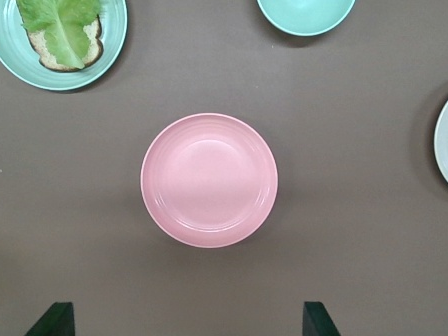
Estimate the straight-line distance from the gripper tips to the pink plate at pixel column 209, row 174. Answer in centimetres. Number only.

41.8

